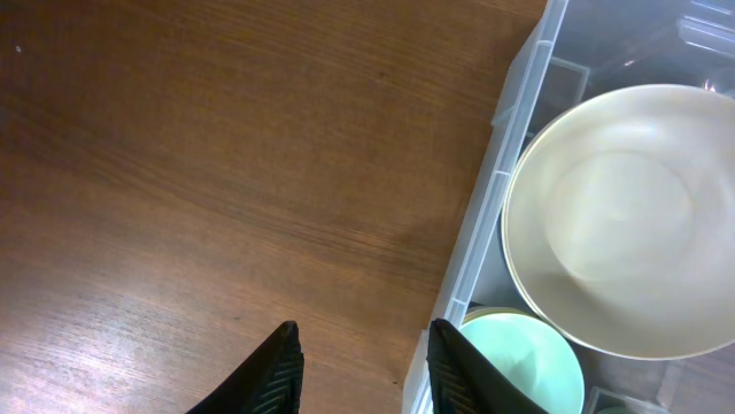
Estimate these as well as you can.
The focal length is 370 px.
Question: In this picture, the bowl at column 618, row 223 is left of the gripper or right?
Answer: right

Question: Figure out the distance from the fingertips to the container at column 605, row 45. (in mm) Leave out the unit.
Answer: 344

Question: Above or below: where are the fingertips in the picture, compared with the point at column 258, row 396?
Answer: above

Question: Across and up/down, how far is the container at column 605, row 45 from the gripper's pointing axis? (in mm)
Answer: right: 201, up: 58

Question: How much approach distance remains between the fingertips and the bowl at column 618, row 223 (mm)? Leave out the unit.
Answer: 218

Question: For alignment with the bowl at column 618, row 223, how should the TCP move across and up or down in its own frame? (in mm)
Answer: right: 220, down: 84

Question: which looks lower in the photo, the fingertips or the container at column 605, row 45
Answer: the fingertips

